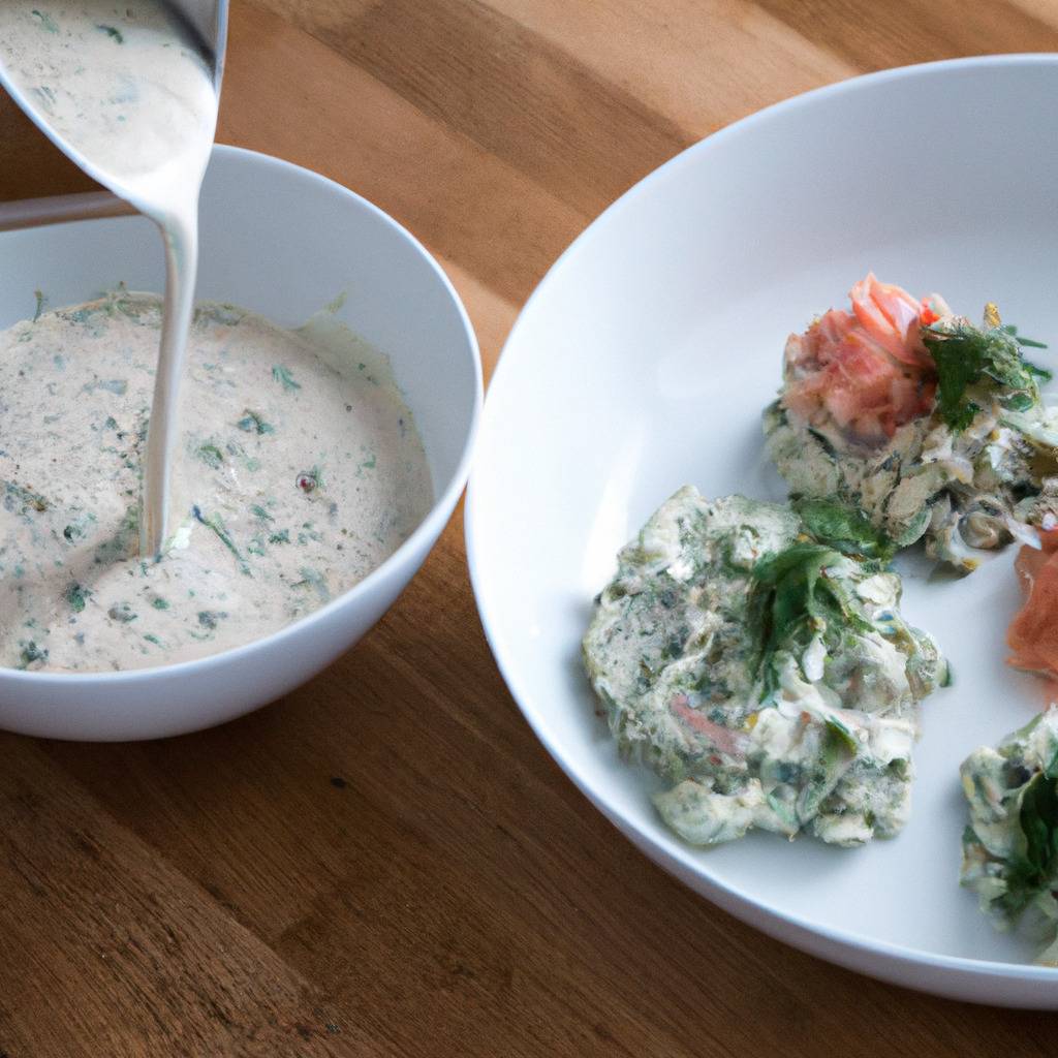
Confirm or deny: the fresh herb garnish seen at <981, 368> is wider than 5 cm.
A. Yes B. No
B
